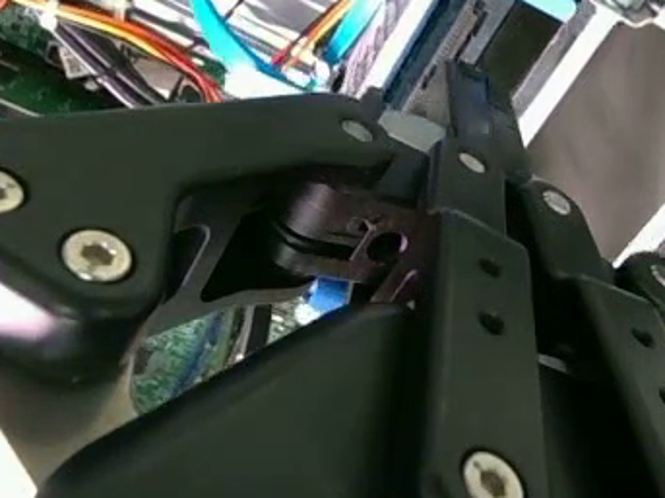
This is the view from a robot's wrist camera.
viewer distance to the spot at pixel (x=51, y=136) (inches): 3.3
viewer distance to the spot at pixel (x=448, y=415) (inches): 2.7
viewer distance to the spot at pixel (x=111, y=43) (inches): 10.6
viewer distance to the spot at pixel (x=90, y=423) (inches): 2.9
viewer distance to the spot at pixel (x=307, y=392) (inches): 3.0
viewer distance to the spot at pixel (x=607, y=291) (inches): 3.9
